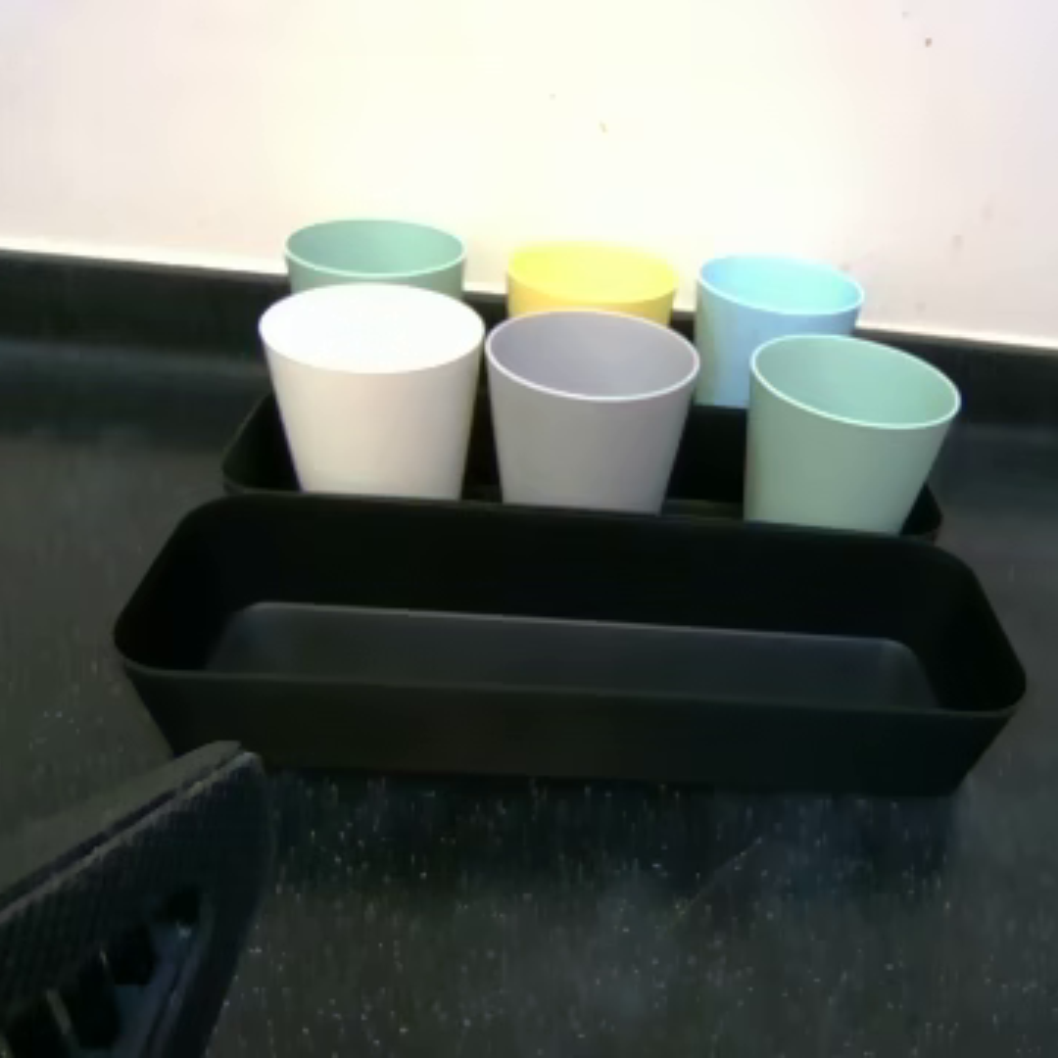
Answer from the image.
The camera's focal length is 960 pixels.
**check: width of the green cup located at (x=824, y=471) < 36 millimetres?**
no

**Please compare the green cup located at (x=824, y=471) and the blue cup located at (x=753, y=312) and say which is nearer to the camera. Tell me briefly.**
Closer: the green cup

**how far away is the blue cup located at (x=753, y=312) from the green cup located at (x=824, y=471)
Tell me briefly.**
About 98 millimetres, straight-line.

